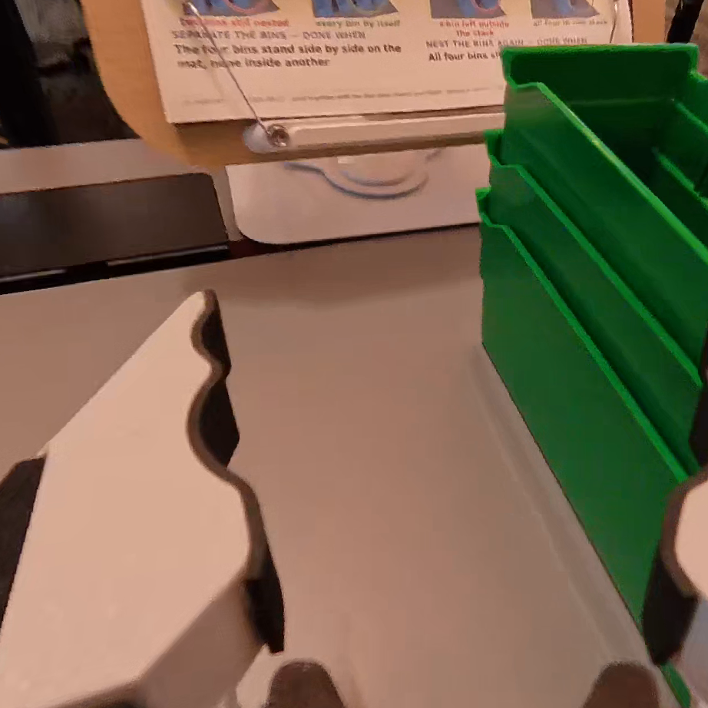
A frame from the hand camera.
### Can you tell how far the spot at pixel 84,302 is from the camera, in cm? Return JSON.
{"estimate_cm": 40.9}

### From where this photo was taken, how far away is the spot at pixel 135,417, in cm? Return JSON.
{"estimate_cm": 10.1}

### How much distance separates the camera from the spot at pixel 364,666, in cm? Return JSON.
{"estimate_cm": 25.2}

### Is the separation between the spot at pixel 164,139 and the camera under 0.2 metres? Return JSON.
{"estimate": false}

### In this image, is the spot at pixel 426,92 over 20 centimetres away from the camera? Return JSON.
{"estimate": true}

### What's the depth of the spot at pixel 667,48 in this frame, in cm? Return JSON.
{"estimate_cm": 26.8}

